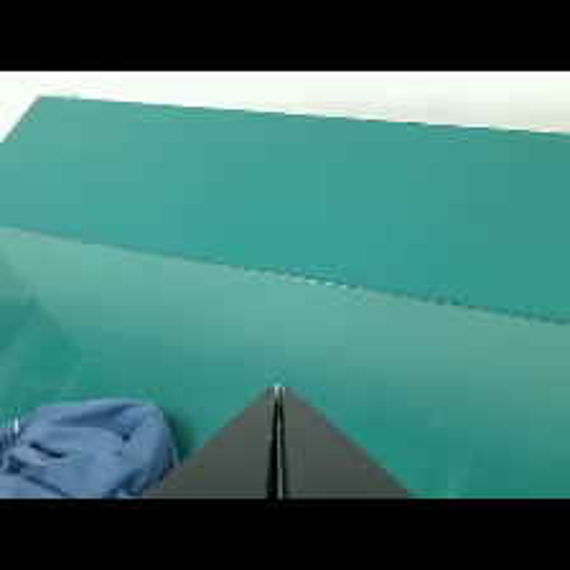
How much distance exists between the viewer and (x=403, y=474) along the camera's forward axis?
495mm

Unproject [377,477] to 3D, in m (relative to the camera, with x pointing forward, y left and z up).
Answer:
(0.110, -0.025, -0.030)

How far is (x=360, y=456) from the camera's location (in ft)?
0.392

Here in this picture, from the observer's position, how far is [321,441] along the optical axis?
0.415 feet

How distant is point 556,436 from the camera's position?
485 mm

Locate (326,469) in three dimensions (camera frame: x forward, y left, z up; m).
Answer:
(0.113, -0.015, -0.030)

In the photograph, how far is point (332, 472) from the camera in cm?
11.2

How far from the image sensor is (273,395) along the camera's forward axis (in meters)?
0.160

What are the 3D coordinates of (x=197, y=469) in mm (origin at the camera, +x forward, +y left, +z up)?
(115, 10, -30)

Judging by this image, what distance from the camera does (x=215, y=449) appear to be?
0.124 m

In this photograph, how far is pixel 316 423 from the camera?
0.138 m

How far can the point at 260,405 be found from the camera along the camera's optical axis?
151 millimetres
